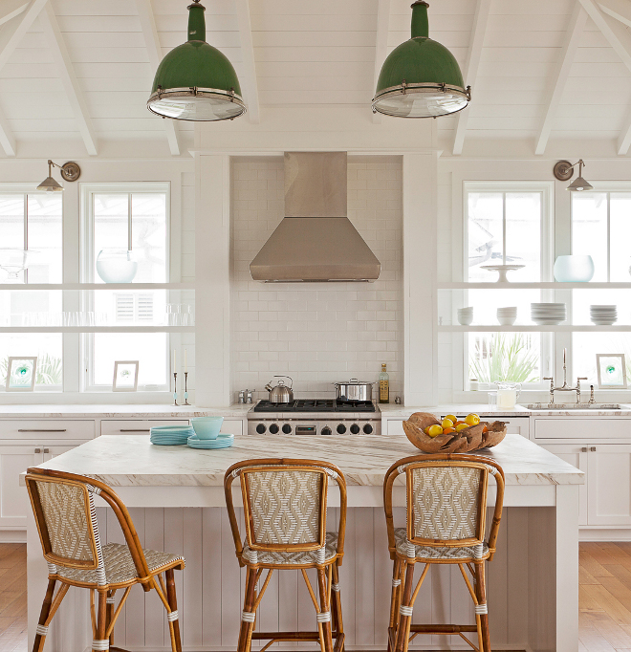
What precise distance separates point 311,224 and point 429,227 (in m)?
0.94

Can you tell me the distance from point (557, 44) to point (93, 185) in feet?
12.6

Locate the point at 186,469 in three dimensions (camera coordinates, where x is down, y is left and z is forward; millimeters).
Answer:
(608, 544, 2688)

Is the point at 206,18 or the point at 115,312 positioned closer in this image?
the point at 206,18

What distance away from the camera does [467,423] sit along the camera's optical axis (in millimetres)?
2938

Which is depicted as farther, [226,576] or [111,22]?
[111,22]

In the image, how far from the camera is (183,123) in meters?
5.21

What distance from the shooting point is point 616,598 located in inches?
148

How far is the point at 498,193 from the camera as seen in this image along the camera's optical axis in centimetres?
548

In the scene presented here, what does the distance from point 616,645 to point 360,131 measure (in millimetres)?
3786

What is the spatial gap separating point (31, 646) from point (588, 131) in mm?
5246

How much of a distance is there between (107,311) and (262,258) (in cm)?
168

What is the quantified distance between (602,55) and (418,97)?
2.83m

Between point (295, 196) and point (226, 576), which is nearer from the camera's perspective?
point (226, 576)

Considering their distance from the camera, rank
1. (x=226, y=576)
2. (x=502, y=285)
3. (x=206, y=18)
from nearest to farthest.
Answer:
(x=226, y=576)
(x=206, y=18)
(x=502, y=285)

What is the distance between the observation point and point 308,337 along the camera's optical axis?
5.38m

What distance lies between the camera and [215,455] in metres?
2.96

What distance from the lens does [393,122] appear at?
16.4ft

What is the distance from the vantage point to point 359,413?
4.68 m

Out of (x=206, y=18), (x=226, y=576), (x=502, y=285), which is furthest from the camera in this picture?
(x=502, y=285)

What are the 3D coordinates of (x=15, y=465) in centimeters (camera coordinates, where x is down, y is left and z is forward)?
(103, 223, 472)

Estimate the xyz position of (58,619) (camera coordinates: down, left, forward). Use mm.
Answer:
(1316, 1149, 2846)

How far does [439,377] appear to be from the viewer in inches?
214
